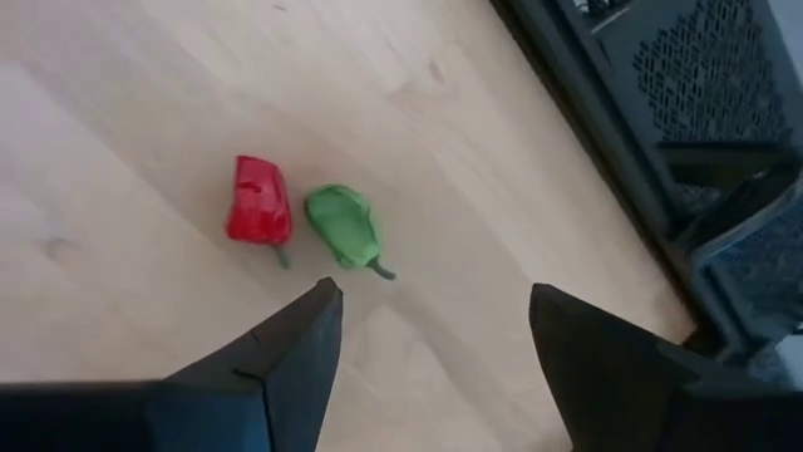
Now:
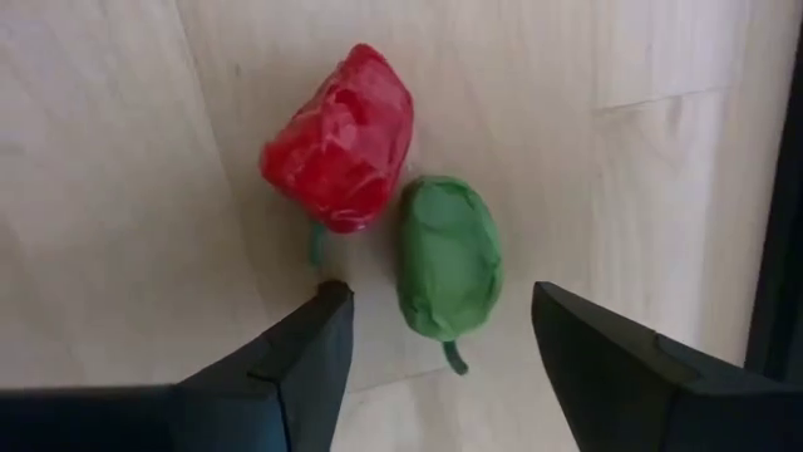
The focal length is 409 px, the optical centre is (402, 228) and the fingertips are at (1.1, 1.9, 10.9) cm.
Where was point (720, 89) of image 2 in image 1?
[454, 41]
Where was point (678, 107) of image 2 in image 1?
[433, 65]
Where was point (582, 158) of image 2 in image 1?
[397, 126]
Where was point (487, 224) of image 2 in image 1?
[356, 198]
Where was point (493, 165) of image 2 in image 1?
[349, 162]
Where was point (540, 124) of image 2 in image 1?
[359, 125]
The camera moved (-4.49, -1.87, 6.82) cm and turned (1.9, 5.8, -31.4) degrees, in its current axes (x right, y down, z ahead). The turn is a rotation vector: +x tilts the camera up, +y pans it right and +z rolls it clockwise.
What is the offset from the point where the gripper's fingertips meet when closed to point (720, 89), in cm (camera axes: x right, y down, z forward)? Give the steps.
Match in image 1: (454, 41)
Lens distortion: small
Without the rotation = (454, 41) rotated by (-1.9, -5.8, 31.4) degrees = (497, 101)
Shift in x = 497 - 720 = -223 px
Pixels from centre = 497 - 402 = 95 px
Depth = (focal length × move right - pixels from centre × move ahead) / shift = (409 × (-4.49) - 95 × 6.82) / (-223) = (-1836.41 - 647.9) / (-223) = -2484.31 / (-223) = 11.1 cm
Right of the camera = (x - centre x) × depth / focal length = (720 - 402) × 11.1 / 409 = 8.6 cm
Down from the camera = (y - centre y) × depth / focal length = (89 - 228) × 11.1 / 409 = -3.8 cm
From the fingertips = (right, down, depth) - fingertips = (8.6, -3.8, 11.1) - (1.1, 1.9, 10.9) = (7.5, -5.7, 0.2) cm
Between the fingers? no
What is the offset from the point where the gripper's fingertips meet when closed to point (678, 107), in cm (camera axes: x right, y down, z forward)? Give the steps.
Match in image 1: (433, 65)
Lens distortion: small
Without the rotation = (433, 65) rotated by (-1.9, -5.8, 31.4) degrees = (468, 110)
Shift in x = 468 - 678 = -210 px
Pixels from centre = 468 - 402 = 66 px
Depth = (focal length × move right - pixels from centre × move ahead) / shift = (409 × (-4.49) - 66 × 6.82) / (-210) = (-1836.41 - 450.12) / (-210) = -2286.53 / (-210) = 10.9 cm
Right of the camera = (x - centre x) × depth / focal length = (678 - 402) × 10.9 / 409 = 7.4 cm
Down from the camera = (y - centre y) × depth / focal length = (107 - 228) × 10.9 / 409 = -3.2 cm
From the fingertips = (right, down, depth) - fingertips = (7.4, -3.2, 10.9) - (1.1, 1.9, 10.9) = (6.3, -5.1, 0.0) cm
Between the fingers? no
